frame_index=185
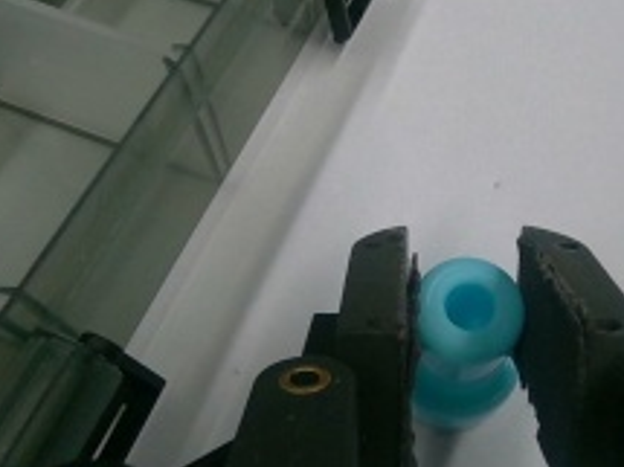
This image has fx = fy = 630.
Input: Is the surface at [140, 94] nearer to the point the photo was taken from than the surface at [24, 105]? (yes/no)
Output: Yes
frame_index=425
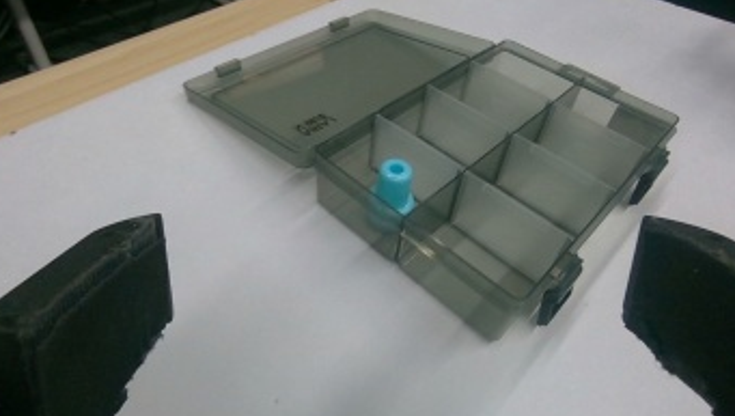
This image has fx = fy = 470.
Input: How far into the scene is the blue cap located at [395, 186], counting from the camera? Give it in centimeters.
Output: About 24.5 cm.
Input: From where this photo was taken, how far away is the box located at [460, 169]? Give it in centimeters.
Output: It's roughly 24.7 cm from the lens.
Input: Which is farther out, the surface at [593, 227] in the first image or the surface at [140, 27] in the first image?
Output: The surface at [140, 27] in the first image is farther.
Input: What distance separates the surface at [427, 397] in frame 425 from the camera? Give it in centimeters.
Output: Somewhere near 20.9 cm.
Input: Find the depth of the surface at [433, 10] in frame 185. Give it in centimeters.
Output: Roughly 17.4 cm from the viewpoint.
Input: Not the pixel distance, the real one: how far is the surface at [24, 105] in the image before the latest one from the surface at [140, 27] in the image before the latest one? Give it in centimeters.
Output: That's roughly 3.6 cm.
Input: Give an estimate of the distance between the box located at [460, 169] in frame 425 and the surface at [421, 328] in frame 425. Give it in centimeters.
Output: I get 8.4 cm.
